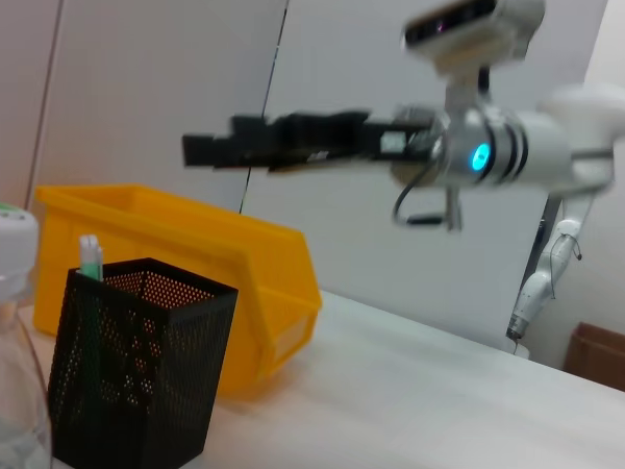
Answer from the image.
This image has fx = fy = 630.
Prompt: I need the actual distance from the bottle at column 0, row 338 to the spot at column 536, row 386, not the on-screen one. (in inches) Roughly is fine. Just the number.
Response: 26

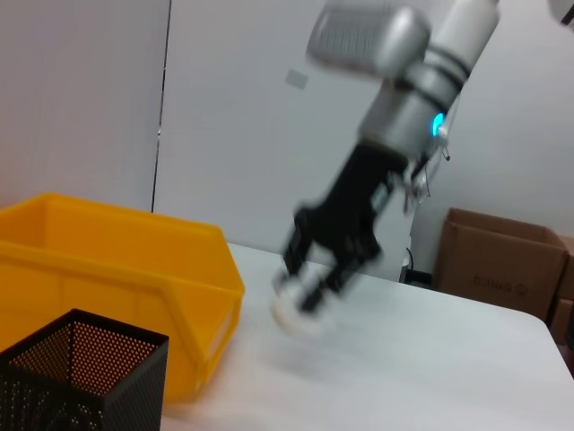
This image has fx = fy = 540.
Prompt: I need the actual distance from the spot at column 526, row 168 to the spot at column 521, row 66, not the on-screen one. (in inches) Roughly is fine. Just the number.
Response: 19

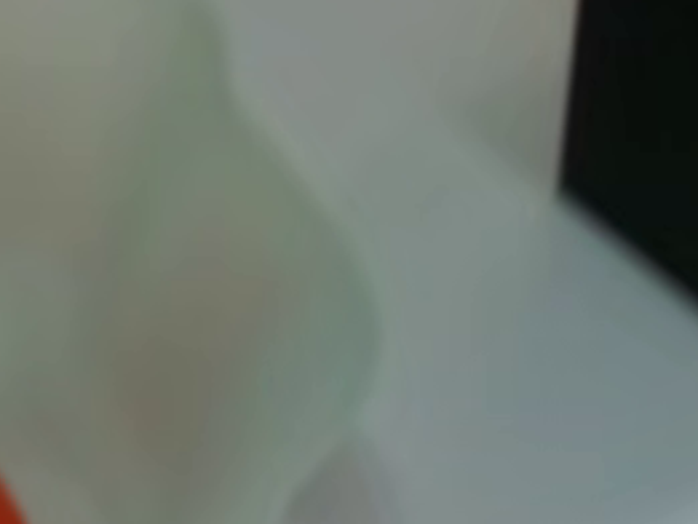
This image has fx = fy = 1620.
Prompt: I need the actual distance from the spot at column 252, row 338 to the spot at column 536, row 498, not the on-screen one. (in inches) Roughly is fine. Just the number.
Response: 2

